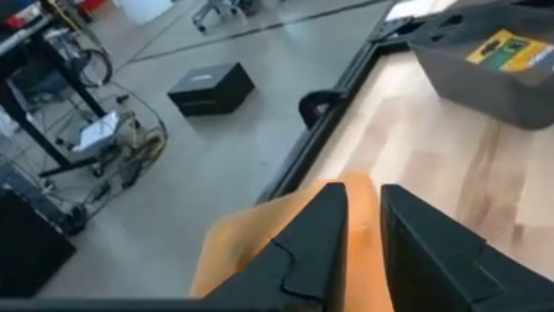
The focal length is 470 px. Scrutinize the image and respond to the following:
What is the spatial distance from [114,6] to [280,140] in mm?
4302

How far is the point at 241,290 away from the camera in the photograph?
6.3 cm

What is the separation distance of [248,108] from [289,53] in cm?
60.1

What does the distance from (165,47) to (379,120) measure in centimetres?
462.4

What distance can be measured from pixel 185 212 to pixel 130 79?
265.1cm

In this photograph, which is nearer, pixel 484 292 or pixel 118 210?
pixel 484 292

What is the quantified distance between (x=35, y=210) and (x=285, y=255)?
2744 mm

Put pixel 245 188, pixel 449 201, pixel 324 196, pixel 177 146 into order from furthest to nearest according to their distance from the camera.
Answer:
1. pixel 177 146
2. pixel 245 188
3. pixel 449 201
4. pixel 324 196

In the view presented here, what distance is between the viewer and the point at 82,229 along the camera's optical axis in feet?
9.254

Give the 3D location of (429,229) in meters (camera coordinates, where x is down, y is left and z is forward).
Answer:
(0.013, -0.026, 0.080)

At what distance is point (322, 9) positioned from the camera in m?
3.535

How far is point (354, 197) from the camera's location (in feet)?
1.521

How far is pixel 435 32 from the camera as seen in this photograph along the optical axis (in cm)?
58.9

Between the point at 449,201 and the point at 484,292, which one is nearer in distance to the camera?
the point at 484,292

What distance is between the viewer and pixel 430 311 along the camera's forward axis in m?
0.072

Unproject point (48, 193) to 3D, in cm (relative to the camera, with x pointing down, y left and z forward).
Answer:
(23.6, 148.6, 325.1)

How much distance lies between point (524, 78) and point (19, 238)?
257.8 cm

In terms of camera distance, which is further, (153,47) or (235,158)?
(153,47)

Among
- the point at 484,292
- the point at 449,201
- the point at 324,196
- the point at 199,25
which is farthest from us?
the point at 199,25

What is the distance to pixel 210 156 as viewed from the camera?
2.686 metres

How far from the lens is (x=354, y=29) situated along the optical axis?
2.961 metres

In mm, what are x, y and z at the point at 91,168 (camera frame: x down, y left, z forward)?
(77, 1255, 3344)

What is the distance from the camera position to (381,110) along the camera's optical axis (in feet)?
2.087
